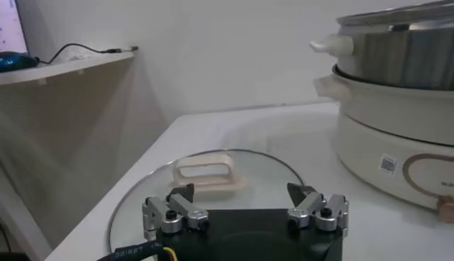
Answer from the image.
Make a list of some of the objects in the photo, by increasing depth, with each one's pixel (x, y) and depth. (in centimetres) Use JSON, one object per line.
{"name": "glass pot lid", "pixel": [436, 10], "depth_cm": 20.2}
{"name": "stainless steel steamer pot", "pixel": [413, 46], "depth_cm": 22.4}
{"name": "white electric cooker", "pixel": [399, 141], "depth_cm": 26.6}
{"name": "glass pot lid", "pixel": [253, 179], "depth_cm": 37.7}
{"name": "white wall shelf", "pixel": [40, 74], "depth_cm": 42.1}

